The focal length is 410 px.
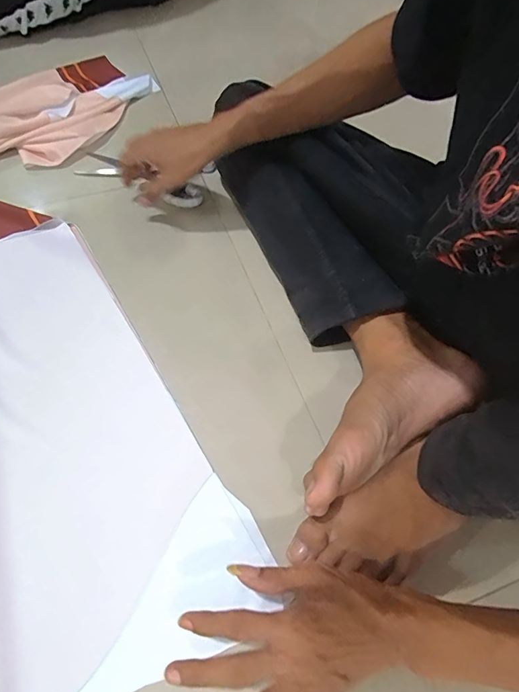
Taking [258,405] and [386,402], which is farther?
[258,405]

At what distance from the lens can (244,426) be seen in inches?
17.04

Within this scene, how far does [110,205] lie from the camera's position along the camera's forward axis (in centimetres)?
55.4

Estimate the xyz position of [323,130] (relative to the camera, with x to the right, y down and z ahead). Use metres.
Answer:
(0.070, -0.240, 0.462)

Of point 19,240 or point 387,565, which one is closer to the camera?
point 387,565

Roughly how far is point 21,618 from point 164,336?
292 millimetres

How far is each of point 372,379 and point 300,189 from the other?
0.237m

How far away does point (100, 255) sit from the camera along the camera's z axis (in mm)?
516

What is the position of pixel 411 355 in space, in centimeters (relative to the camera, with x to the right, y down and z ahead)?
(14.7, 0.9, 41.2)

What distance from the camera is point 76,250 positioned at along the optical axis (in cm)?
51.5

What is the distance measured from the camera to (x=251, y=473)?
0.413 metres

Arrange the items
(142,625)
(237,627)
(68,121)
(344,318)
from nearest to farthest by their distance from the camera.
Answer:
1. (237,627)
2. (142,625)
3. (344,318)
4. (68,121)

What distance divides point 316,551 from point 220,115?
451mm

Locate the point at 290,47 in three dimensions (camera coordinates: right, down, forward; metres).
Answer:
(0.081, -0.803, 1.108)

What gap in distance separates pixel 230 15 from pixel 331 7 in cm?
34.8

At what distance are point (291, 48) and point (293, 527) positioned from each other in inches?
47.62

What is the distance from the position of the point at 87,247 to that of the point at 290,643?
0.472 metres

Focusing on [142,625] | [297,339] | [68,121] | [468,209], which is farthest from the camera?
[68,121]

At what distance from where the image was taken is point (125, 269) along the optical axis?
0.504 m

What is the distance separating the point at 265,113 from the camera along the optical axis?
0.438 m

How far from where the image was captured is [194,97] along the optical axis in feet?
3.164

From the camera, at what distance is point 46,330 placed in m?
0.468

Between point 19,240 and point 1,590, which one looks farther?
point 19,240
